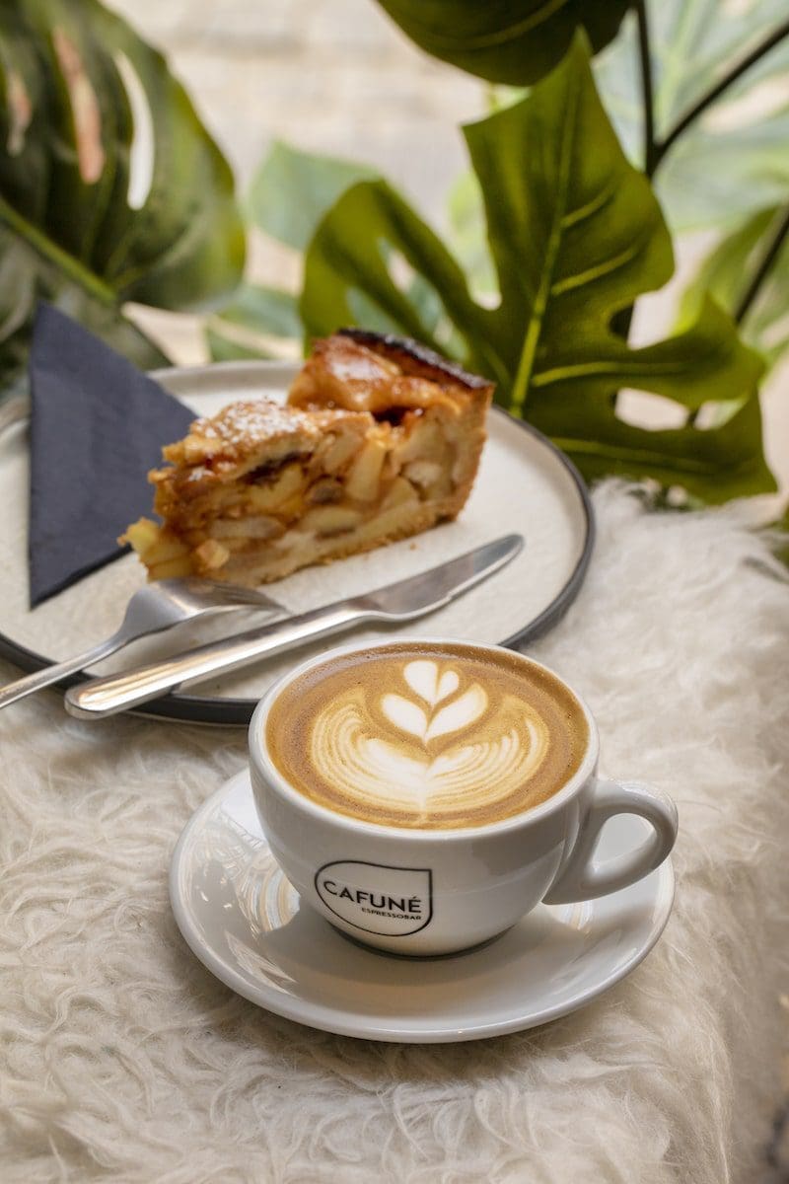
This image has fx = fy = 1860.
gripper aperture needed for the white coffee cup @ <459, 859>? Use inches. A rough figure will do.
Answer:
4
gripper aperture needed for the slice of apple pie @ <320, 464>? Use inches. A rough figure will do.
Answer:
3
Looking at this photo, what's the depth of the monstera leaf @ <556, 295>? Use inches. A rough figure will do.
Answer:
33
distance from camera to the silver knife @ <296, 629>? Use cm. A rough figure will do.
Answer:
67
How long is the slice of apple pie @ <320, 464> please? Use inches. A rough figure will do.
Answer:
7
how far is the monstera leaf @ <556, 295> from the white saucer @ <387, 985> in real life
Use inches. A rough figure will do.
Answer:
16
